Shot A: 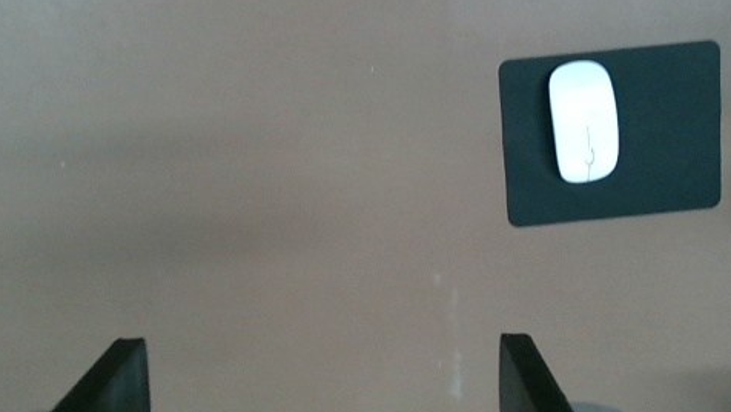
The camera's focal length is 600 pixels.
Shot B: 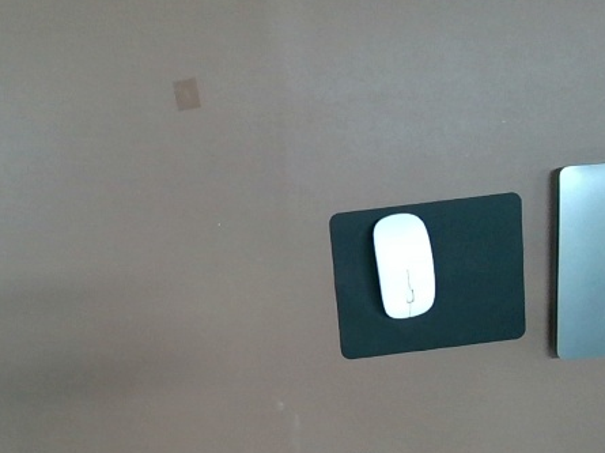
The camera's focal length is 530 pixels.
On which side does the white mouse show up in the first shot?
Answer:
right
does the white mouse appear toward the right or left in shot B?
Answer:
right
